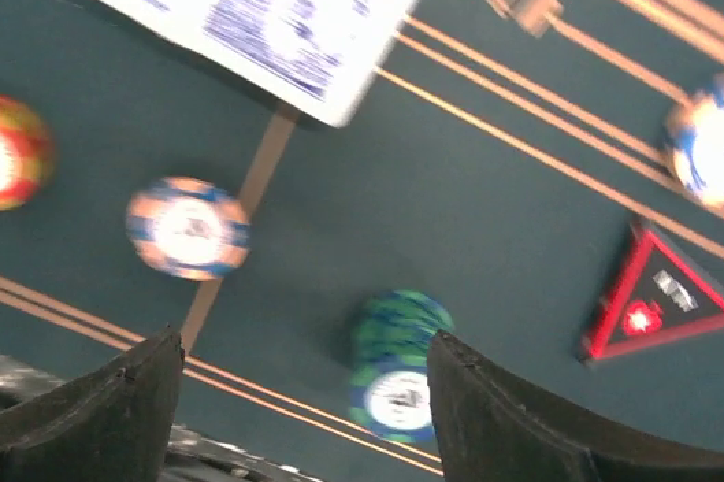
Is the red triangle marker located at 660,301 positioned less than 68 mm from the arm's fingertips?
No.
